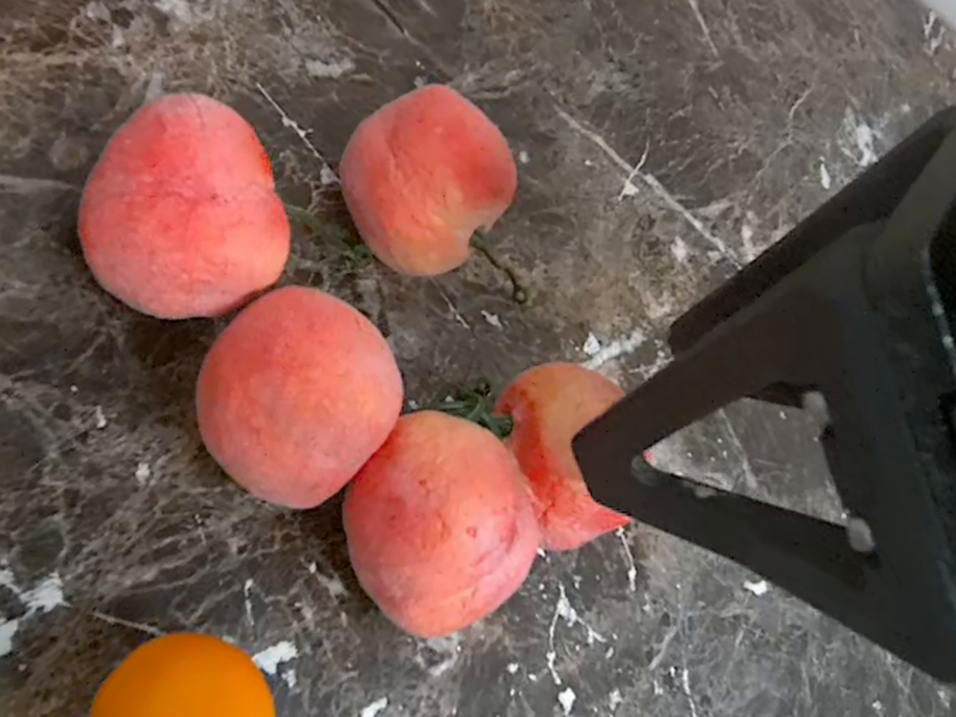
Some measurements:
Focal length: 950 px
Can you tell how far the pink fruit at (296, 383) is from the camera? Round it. 18 centimetres from the camera.
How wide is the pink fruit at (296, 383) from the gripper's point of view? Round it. Around 4 centimetres across.
